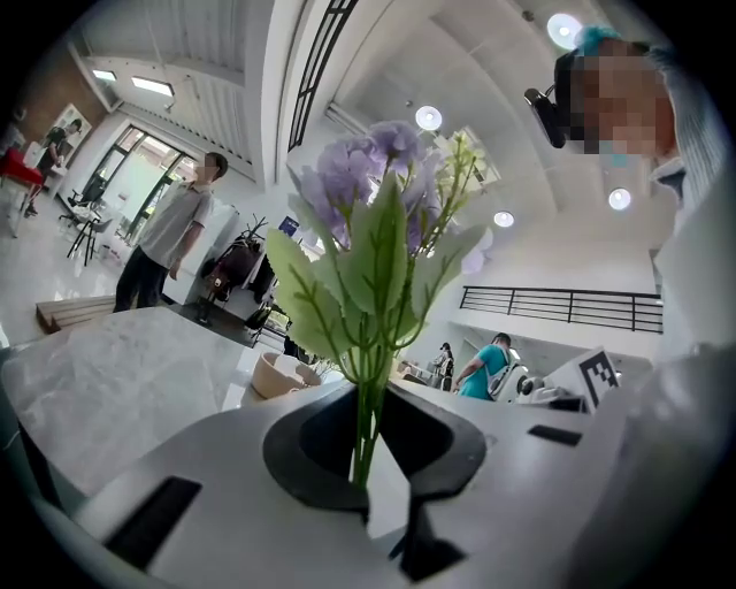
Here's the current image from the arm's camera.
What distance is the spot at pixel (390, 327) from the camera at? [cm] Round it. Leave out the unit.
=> 8
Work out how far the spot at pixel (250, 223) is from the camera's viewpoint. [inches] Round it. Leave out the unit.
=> 103
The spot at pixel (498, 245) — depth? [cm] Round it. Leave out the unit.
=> 473
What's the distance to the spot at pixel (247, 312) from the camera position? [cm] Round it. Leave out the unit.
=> 269
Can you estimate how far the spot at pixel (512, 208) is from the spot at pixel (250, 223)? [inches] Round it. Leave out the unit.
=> 253
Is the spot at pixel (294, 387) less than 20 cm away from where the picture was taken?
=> no
